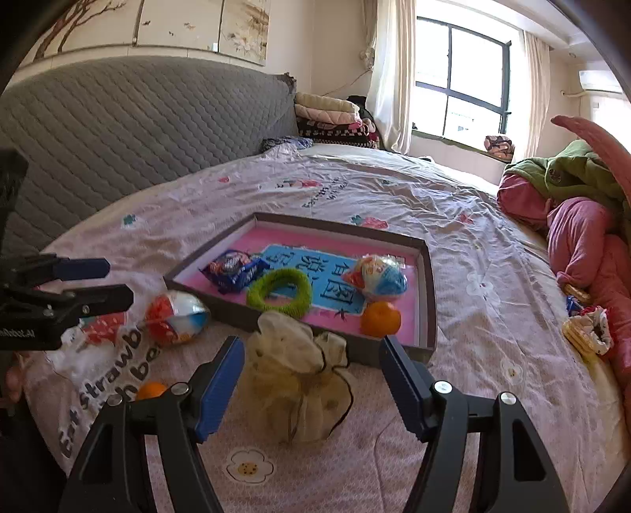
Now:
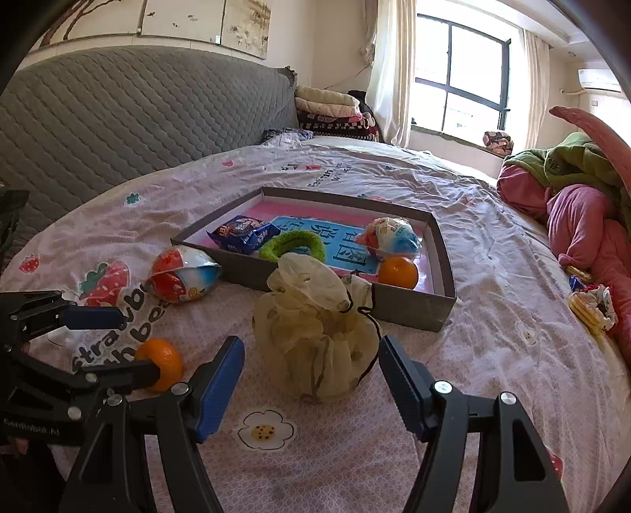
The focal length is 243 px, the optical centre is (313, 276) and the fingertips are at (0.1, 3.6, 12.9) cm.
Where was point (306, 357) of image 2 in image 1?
[283, 411]
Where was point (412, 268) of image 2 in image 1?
[395, 315]
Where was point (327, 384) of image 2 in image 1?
[301, 435]
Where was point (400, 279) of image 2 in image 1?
[381, 328]
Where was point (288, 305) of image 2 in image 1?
[266, 367]
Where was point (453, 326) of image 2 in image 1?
[434, 369]
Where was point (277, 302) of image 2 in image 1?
[257, 360]
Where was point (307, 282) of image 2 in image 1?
[284, 344]
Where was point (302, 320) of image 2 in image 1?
[279, 379]
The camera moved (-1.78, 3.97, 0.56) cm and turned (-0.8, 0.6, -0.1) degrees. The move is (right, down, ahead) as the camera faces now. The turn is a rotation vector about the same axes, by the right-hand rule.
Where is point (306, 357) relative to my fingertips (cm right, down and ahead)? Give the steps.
Same point in image 1: (283, 411)
Lens distortion: too large to triangulate
Estimated depth ≈ 13.4 cm
Right of the camera ≈ -0.4 cm
Down from the camera ≈ 4.7 cm
Offset = (right, down, depth) - fingertips = (-0.4, 4.7, 13.4) - (0.1, 3.6, 12.9) = (-0.5, 1.1, 0.5) cm
Is that point where the fingertips would close? maybe
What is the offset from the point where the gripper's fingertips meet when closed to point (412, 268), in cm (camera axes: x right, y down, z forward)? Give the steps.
Same point in image 1: (395, 315)
Lens distortion: small
Without the rotation = (395, 315) rotated by (0.8, -0.6, 0.1) degrees = (392, 312)
Parallax in y = 312 - 268 = 44 px
Pixels from centre = 312 - 276 = 36 px
Depth = (focal length × move down - pixels from centre × move ahead) / parallax = (243 × 3.97 - 36 × 0.56) / 44 = (964.71 - 20.16) / 44 = 944.55 / 44 = 21.5 cm
Right of the camera ≈ 9.4 cm
Down from the camera ≈ -0.7 cm
Offset = (right, down, depth) - fingertips = (9.4, -0.7, 21.5) - (0.1, 3.6, 12.9) = (9.3, -4.3, 8.6) cm
Is that point where the fingertips would close? no
